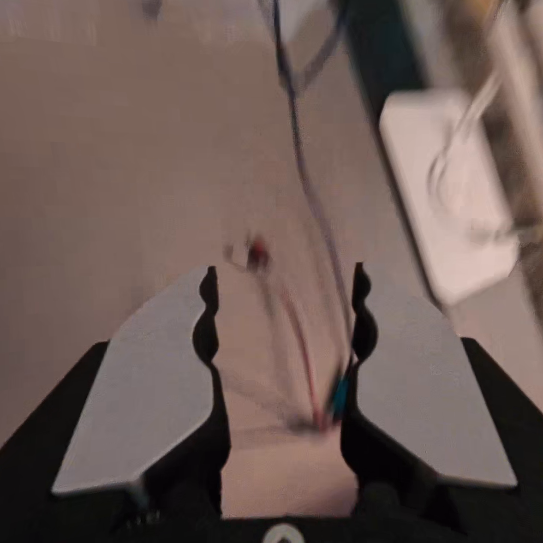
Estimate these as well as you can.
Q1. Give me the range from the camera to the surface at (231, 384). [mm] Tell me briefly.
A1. I'd say 278 millimetres.

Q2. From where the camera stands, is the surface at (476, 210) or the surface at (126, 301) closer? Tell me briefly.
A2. The nearer one is the surface at (126, 301).

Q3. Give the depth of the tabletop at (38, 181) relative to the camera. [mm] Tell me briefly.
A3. Estimated at 253 millimetres.

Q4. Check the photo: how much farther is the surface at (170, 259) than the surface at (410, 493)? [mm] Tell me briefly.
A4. Depth difference is 217 millimetres.

